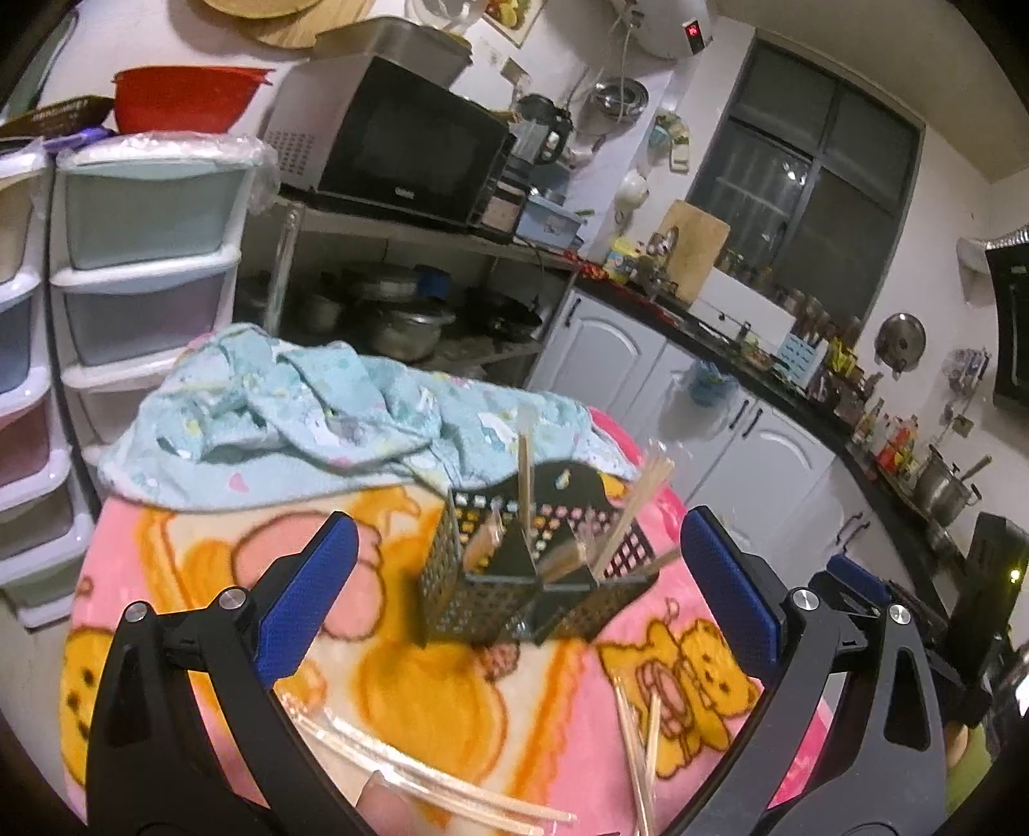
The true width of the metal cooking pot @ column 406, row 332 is 186 millimeters.
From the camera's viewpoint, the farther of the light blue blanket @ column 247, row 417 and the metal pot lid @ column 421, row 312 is the metal pot lid.
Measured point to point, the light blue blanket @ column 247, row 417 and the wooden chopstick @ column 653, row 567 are 423 millimeters apart.
